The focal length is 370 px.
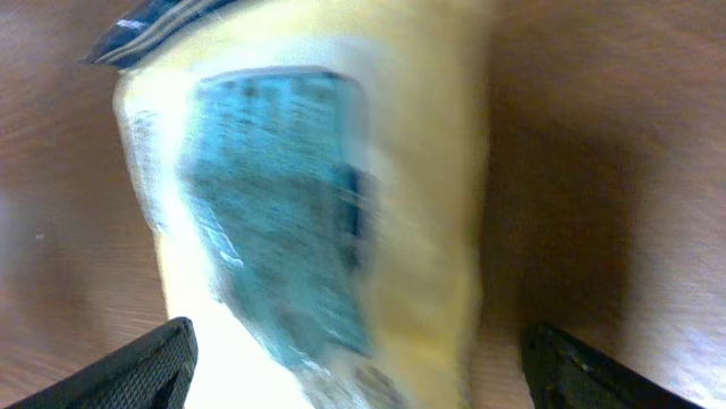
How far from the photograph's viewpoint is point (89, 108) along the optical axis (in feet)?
0.626

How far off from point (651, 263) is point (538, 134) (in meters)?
0.041

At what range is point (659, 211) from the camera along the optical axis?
0.283ft

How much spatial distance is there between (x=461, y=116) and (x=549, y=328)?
5.8 cm

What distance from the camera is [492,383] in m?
0.109

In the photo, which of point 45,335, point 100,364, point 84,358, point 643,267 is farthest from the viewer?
point 45,335

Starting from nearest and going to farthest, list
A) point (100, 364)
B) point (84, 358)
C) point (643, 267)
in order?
1. point (100, 364)
2. point (643, 267)
3. point (84, 358)

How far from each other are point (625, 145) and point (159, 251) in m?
0.183

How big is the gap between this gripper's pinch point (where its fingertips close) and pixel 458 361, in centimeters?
3.7

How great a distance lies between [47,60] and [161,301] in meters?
0.153

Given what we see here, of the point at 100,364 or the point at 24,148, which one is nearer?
the point at 100,364

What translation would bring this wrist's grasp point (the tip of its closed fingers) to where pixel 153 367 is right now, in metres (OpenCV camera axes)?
(-0.043, -0.001, -0.019)

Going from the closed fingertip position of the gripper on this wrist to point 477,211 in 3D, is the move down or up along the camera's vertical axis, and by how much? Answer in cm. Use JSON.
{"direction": "up", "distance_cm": 3.2}

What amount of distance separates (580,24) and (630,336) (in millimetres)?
79

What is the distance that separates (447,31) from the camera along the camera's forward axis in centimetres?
10.1

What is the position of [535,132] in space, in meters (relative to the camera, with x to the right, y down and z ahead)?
(0.046, -0.019, 0.096)

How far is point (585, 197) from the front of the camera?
0.304 feet

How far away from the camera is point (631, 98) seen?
8.6cm

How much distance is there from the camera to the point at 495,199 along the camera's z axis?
0.338ft

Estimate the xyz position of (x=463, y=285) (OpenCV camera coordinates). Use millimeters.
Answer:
(30, 24, 106)

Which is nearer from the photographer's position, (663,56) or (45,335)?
(663,56)

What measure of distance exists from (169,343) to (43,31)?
0.222 m

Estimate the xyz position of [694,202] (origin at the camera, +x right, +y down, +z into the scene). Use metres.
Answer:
(0.076, 0.000, 0.083)

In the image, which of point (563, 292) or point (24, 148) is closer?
point (563, 292)

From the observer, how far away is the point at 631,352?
92 mm

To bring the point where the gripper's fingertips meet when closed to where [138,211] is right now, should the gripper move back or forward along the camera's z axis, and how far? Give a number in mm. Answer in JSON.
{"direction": "forward", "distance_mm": 85}

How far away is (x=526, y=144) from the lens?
0.320 feet
